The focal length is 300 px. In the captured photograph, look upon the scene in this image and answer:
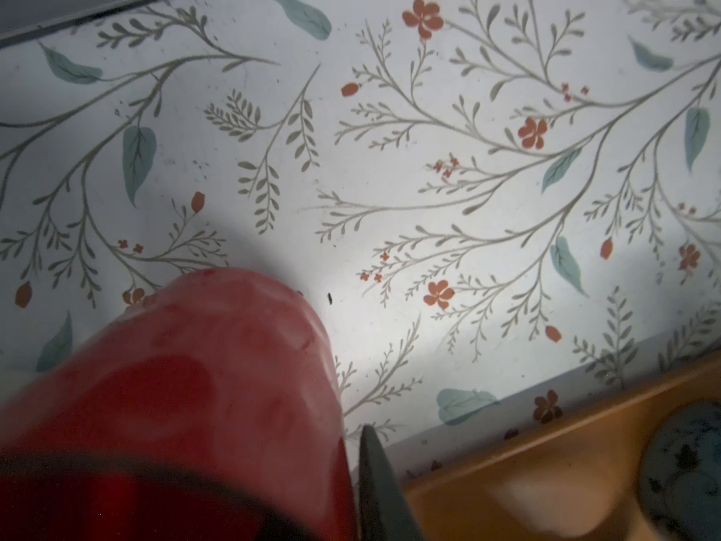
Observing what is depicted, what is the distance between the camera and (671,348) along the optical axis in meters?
0.177

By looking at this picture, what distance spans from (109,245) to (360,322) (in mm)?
122

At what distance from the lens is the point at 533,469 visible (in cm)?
16.2

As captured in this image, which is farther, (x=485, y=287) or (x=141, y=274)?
(x=485, y=287)

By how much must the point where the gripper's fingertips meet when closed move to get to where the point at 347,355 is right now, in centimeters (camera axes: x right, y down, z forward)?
(0.1, -1.2, 5.6)

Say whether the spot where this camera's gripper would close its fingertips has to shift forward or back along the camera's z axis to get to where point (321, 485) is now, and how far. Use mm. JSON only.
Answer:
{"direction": "back", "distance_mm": 37}

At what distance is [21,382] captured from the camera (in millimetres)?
126

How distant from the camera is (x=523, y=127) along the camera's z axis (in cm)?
16.0

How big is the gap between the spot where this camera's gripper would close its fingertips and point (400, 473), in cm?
8.1

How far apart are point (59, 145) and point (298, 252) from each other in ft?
0.381

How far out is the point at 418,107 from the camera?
15.1cm

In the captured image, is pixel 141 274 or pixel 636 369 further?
pixel 636 369

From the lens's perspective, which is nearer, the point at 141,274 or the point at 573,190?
the point at 141,274

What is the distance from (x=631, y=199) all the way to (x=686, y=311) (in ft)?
0.212

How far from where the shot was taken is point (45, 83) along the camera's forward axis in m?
0.124

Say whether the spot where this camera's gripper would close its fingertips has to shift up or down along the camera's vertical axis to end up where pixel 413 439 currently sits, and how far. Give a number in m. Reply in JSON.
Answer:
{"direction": "down", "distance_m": 0.029}

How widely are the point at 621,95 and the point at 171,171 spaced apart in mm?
228

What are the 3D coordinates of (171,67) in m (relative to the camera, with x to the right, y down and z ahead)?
(-0.087, -0.087, 0.133)

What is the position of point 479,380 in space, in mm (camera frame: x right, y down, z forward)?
(60, 52, 160)

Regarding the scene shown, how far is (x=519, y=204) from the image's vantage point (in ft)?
0.528

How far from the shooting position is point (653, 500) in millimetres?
164

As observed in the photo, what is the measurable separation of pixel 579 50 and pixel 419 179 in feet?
0.341

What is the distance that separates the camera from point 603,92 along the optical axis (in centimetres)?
16.6

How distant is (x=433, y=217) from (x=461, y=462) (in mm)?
113

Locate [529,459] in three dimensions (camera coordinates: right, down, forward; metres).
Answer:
(0.085, 0.090, 0.162)
